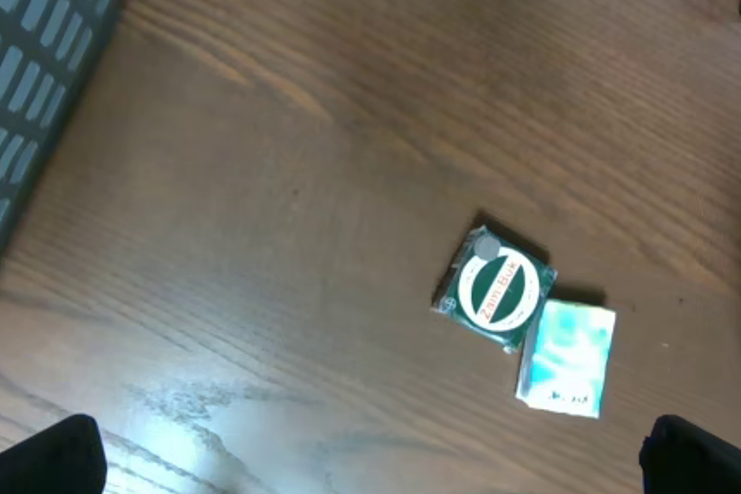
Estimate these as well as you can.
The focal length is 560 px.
Is the teal packet at x=562, y=377's width bigger than 30 mm?
a) Yes b) No
a
Estimate the green packet at x=493, y=291's real width, not how big it looks in the image.
a) 66 mm b) 110 mm c) 308 mm d) 185 mm
a
How far do you reckon the teal packet at x=562, y=377 is from the green packet at x=493, y=291?
a) 132 mm b) 42 mm c) 75 mm d) 24 mm
c
